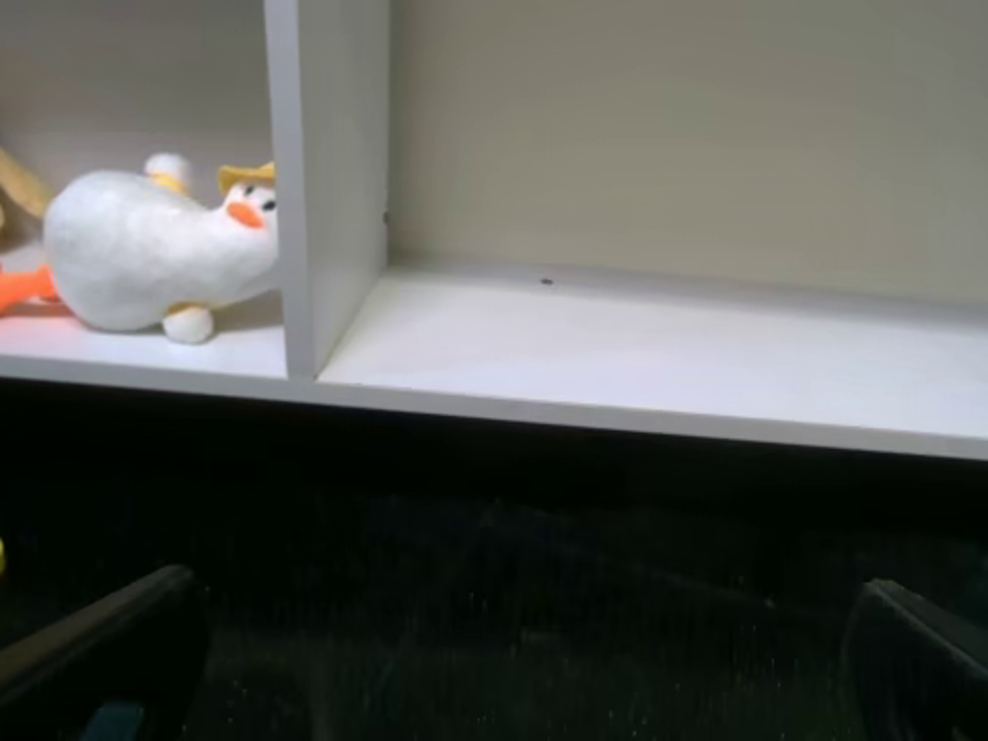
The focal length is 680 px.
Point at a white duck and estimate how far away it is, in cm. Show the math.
Location: (157, 258)
Endpoints: (100, 328), (115, 174)
Size in the image = sqrt((115 - 100)^2 + (328 - 174)^2) = 155 px
Physical size ≈ 7.2 cm
Distance from the camera = focal length * physical size / size in the image = 680 * 7.2 / 155 = 31.6 cm
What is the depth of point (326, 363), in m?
0.32
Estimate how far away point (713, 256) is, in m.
0.48
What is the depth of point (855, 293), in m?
0.49
